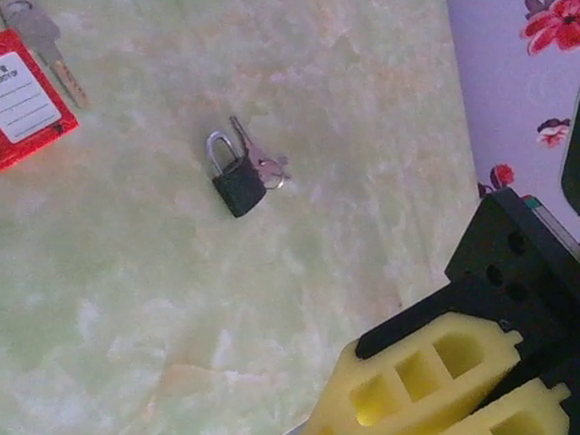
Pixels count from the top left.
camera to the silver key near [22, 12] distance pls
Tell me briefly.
It's 9.5 in away.

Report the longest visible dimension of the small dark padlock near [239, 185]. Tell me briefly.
Approximately 2.0 in.

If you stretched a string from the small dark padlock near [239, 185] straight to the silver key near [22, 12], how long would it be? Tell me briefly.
I'd say 5.5 in.

